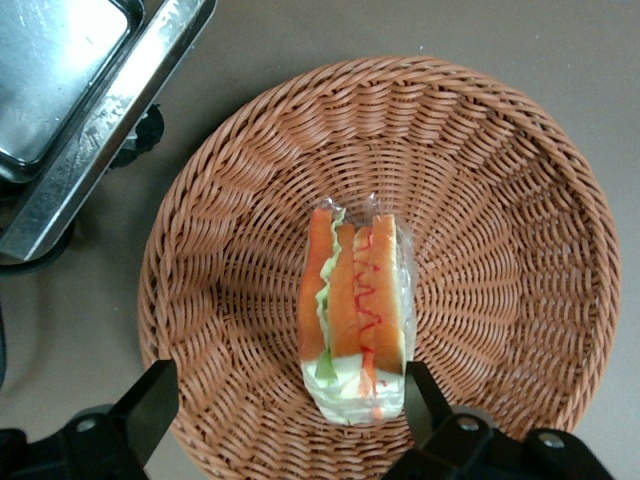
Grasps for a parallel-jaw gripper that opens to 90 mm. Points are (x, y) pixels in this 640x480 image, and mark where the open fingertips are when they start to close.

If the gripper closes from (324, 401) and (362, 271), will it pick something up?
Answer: No

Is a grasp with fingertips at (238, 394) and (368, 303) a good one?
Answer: No

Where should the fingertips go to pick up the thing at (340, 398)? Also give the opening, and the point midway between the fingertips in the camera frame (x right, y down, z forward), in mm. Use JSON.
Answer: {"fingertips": [[275, 312], [411, 341]], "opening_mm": 66, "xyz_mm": [10, 38, 180]}

